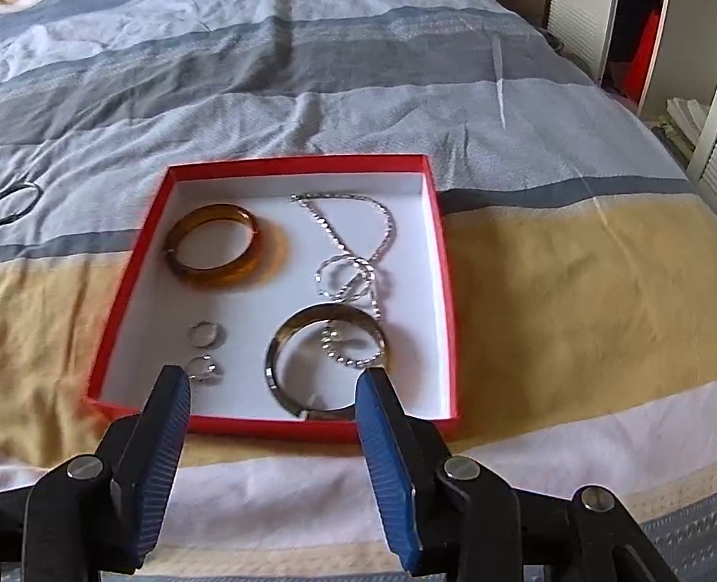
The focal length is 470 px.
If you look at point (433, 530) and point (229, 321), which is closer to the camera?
point (433, 530)

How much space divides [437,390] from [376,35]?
0.510 metres

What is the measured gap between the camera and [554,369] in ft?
0.893

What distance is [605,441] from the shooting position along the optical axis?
0.238 metres

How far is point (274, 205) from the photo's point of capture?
366mm

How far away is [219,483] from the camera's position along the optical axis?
0.734 feet

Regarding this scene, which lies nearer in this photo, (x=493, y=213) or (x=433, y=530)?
(x=433, y=530)

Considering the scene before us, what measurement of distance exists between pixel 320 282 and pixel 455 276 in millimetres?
92

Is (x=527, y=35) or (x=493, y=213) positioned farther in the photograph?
(x=527, y=35)

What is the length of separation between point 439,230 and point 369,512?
0.175 metres

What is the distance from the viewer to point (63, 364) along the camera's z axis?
27.0cm

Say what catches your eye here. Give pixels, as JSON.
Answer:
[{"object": "silver chain necklace", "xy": [351, 227]}, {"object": "amber bangle", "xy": [215, 247]}, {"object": "silver bangle", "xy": [14, 202]}, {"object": "red box", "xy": [440, 289]}, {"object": "dark bangle", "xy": [324, 360]}]

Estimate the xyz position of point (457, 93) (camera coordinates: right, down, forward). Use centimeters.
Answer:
(11.2, -20.6, 46.6)

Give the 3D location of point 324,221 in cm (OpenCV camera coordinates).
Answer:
(-2.5, -5.2, 35.5)

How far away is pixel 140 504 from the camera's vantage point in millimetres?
69

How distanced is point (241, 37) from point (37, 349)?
51.2 centimetres

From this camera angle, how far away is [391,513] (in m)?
0.084

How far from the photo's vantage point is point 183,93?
48.1cm
